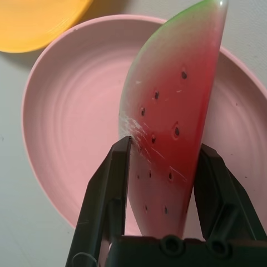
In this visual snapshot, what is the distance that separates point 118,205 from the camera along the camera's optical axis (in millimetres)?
78

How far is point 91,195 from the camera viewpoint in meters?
0.08

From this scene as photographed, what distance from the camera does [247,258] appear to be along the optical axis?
0.184 ft

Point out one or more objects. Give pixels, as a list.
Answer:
- pink plate (70,139)

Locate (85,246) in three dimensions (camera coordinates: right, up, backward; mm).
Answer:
(-14, -34, -66)

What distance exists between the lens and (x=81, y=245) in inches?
2.61

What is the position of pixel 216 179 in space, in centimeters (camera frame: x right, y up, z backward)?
(3.4, -1.9, -8.9)

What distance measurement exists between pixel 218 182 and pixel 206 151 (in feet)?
0.07

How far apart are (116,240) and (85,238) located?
13 mm

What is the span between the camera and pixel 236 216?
77 millimetres

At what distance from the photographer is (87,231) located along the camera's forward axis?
70 mm

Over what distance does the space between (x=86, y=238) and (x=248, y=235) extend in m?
0.05

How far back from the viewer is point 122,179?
0.286ft

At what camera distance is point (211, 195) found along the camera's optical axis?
0.293 feet
